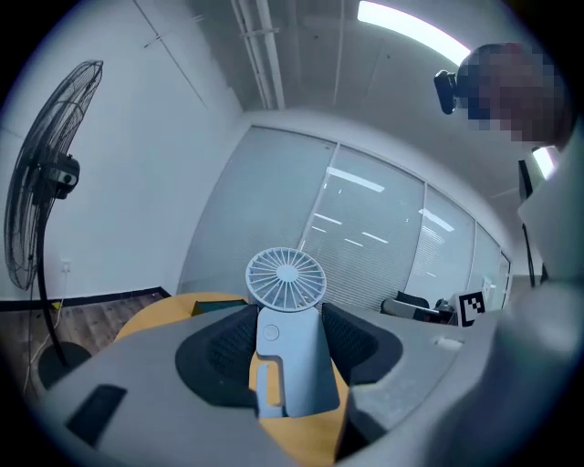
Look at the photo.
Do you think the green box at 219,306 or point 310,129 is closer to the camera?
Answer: the green box at 219,306
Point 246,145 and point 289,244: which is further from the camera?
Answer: point 246,145
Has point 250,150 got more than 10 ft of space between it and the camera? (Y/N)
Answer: N
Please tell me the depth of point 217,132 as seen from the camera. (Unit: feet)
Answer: roughly 4.5 ft
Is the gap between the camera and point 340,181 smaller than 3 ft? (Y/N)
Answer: N
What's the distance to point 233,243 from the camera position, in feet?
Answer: roughly 4.3 ft
